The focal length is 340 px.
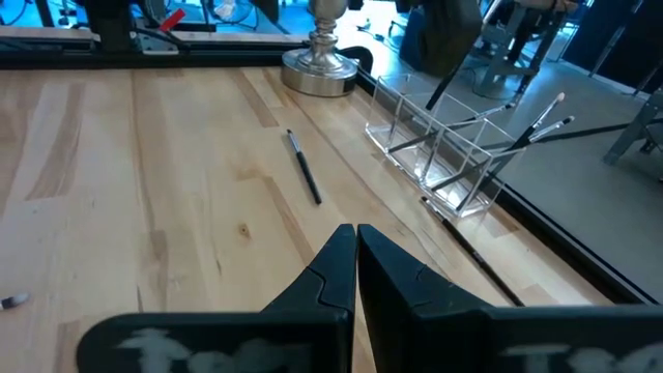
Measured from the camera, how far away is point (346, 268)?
7.4cm

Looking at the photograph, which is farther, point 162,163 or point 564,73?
point 564,73

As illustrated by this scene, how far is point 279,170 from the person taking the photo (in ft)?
1.196

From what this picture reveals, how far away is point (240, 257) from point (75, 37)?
19.22 inches

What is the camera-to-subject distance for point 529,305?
27.6cm

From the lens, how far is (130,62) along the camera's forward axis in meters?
0.496

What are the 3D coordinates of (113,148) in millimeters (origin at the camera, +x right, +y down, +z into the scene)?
(-224, -36, 348)

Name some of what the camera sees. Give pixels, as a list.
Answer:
- holder [440, 155]

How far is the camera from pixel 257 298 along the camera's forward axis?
0.242m

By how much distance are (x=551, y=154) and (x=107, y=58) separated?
266.3 cm

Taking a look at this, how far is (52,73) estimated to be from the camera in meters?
0.454

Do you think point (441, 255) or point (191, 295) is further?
point (441, 255)

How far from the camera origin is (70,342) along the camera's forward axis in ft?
0.655

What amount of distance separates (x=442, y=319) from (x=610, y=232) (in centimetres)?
225.7

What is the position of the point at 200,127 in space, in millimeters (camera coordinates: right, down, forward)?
(-155, -66, 404)

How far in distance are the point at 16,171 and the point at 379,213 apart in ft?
1.103

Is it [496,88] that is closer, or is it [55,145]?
[55,145]

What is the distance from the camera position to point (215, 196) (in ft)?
1.040
